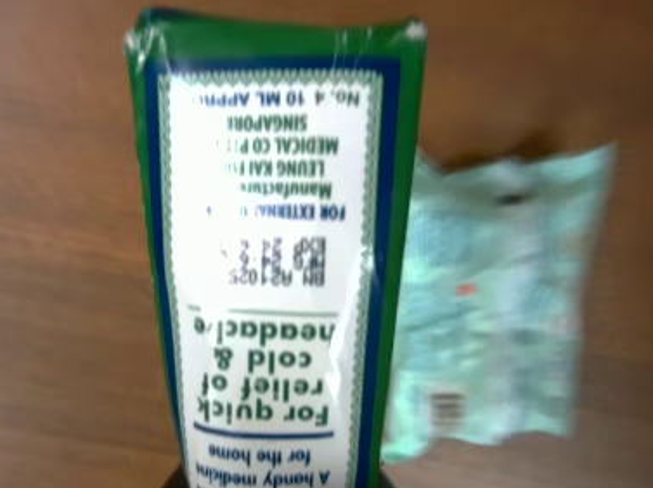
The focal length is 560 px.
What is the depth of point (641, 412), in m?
0.267
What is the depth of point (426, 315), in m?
0.214
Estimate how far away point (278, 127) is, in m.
0.057
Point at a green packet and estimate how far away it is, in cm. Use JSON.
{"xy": [279, 102], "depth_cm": 5.6}
